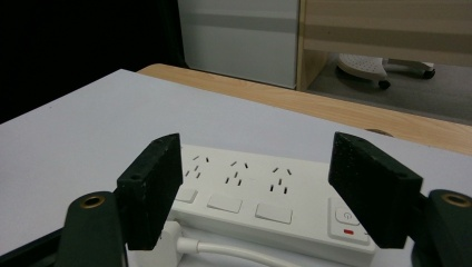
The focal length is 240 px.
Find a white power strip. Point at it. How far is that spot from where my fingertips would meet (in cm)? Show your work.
Where the fingertips would meet: pixel (254, 147), depth ≈ 11.2 cm
White power strip: pixel (259, 198), depth ≈ 21.6 cm
Ahead = object depth − fingertip depth = 21.6 − 11.2 = 10.4 cm
Right of the fingertips ≈ 1.3 cm
Down from the fingertips ≈ 5.2 cm
Distance = √(ahead² + right² + down²) = √(10.4² + 1.3² + 5.2²) = 11.7 cm
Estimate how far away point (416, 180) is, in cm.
6.9
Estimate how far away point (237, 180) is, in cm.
23.5
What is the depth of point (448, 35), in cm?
105.9
